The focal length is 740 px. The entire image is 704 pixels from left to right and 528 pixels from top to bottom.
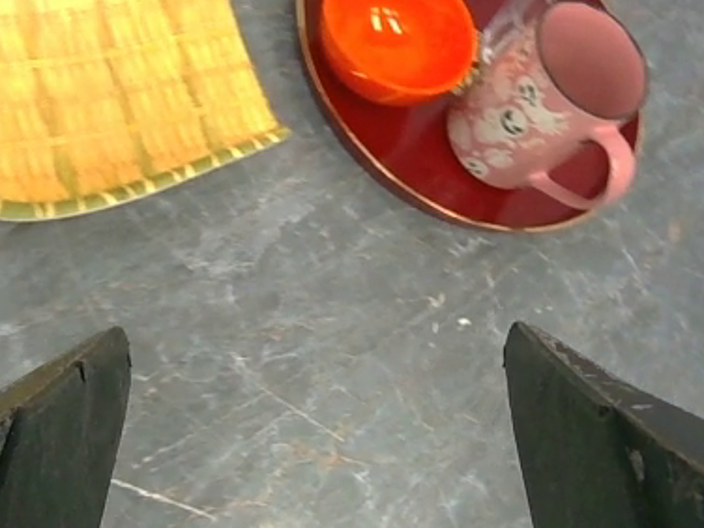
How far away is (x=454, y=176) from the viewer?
0.536m

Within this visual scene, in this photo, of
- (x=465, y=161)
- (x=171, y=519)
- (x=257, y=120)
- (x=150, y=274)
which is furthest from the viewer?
(x=465, y=161)

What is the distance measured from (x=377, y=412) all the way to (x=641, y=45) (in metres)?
0.443

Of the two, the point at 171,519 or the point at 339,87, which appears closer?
the point at 171,519

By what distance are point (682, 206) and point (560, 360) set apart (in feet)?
1.879

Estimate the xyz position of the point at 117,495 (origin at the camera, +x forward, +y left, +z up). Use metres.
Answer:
(0.390, 0.126, -0.124)

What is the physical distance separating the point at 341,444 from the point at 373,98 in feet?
0.746

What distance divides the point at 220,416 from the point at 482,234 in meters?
0.233

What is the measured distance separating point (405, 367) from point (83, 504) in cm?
37.3

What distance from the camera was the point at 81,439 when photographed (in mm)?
117

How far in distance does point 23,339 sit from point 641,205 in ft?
1.579

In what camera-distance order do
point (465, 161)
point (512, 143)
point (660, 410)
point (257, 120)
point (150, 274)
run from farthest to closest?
point (465, 161) > point (512, 143) > point (257, 120) > point (150, 274) > point (660, 410)

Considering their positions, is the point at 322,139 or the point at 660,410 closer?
the point at 660,410

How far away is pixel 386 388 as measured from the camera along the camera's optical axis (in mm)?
471

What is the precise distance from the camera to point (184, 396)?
0.420 meters

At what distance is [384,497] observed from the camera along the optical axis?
449mm

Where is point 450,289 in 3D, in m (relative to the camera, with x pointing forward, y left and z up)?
(0.514, -0.068, -0.017)

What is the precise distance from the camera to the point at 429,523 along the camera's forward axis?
45.5cm

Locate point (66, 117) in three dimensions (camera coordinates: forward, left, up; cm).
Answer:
(43.6, 17.3, 8.9)

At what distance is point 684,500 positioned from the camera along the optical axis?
0.250 ft

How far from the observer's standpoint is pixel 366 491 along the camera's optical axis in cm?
44.5

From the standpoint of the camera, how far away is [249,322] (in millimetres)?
449

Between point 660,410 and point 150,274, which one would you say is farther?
point 150,274
